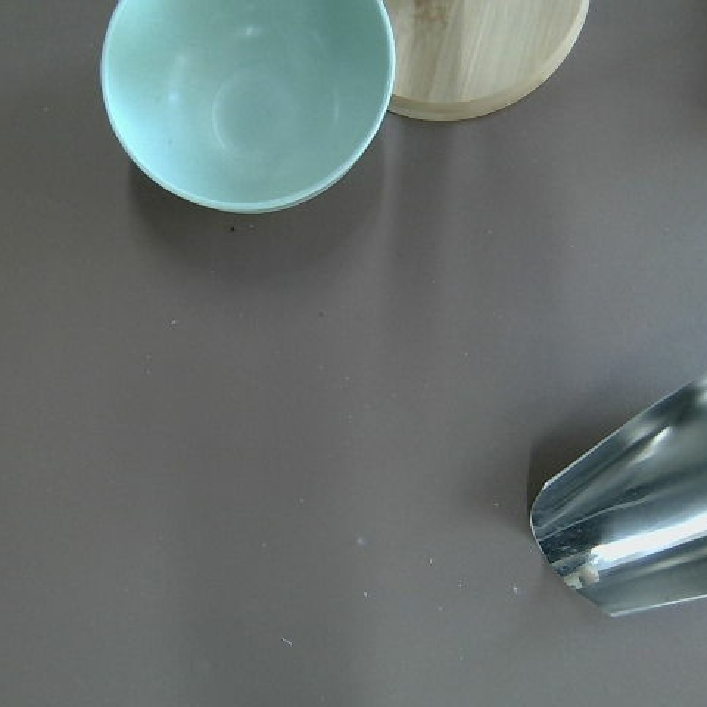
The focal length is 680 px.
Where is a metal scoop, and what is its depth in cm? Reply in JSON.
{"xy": [681, 494], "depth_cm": 32.6}
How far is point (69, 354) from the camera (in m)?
0.37
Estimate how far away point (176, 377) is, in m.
0.36
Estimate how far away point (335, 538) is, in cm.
35.2
